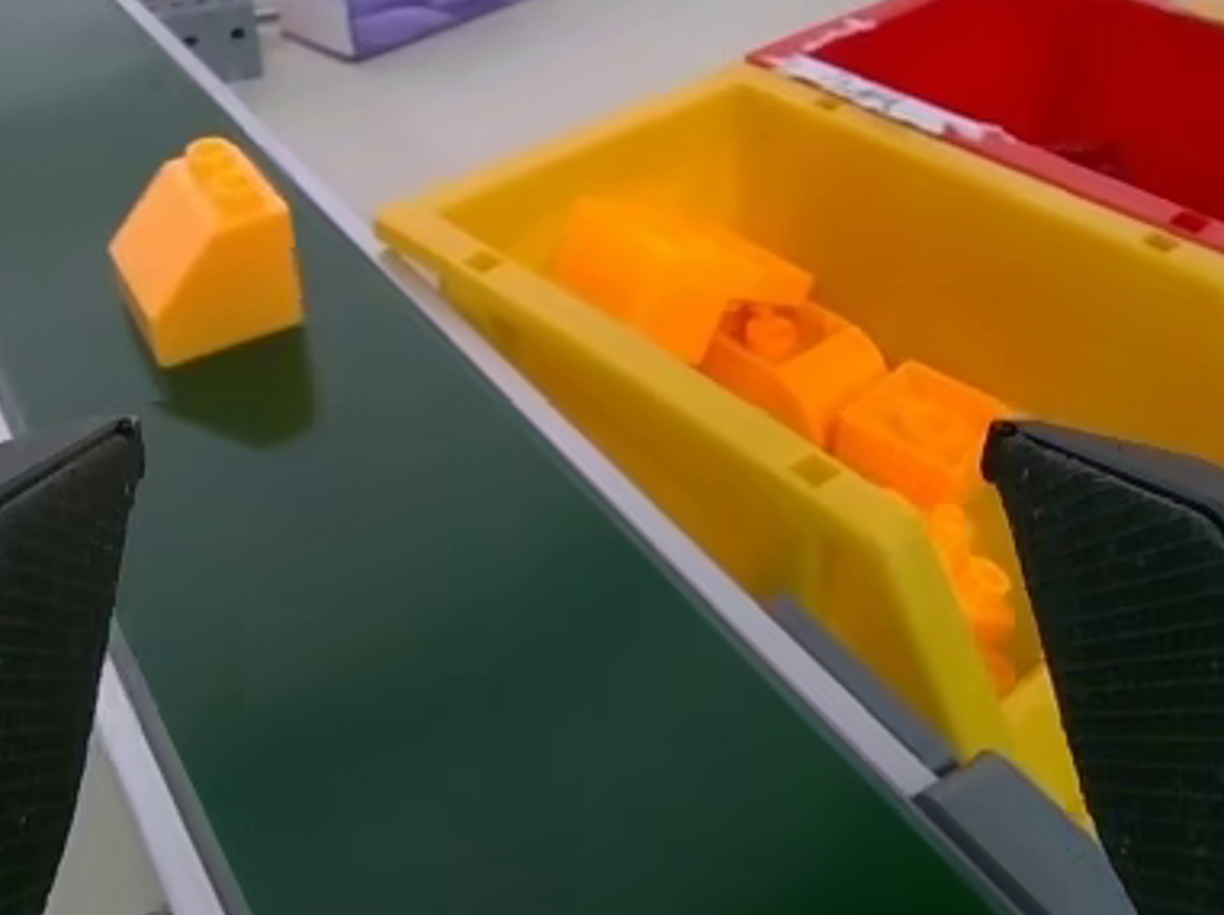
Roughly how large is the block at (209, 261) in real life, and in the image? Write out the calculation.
Physical size ~ 3.9 cm
Edge pixels: (174, 158), (238, 343)
Size in the image = sqrt((238 - 174)**2 + (343 - 158)**2) = 196 px
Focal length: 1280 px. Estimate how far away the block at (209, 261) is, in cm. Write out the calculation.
Depth = focal length * physical size / size in the image = 1280 * 3.9 / 196 = 25.5 cm
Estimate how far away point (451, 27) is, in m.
0.552
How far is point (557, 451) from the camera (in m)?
0.218
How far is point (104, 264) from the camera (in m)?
0.274
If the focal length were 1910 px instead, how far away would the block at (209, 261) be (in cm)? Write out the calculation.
Depth = focal length * physical size / size in the image = 1910 * 3.9 / 196 = 38.0 cm
